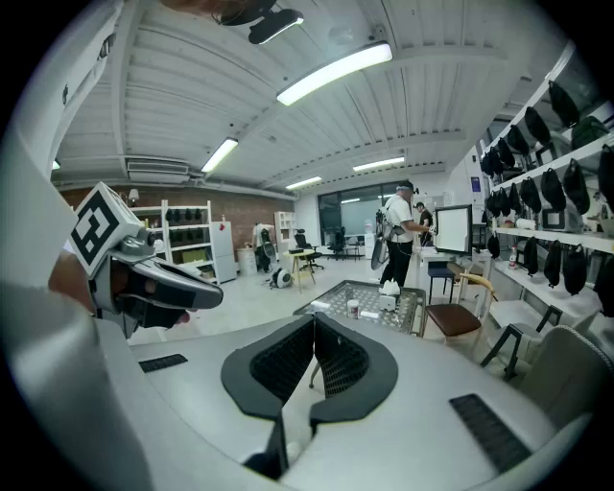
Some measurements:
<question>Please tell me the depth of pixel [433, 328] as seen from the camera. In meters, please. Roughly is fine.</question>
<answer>1.3</answer>
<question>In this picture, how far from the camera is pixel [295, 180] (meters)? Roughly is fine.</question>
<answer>4.5</answer>
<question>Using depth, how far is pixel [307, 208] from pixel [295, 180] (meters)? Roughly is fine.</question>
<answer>1.3</answer>
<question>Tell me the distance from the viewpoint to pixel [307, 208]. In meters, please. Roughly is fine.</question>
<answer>5.6</answer>
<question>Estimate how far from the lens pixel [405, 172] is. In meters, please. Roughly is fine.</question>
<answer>3.8</answer>
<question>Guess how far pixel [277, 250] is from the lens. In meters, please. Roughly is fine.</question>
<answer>5.3</answer>
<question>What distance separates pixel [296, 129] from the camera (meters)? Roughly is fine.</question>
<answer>2.1</answer>
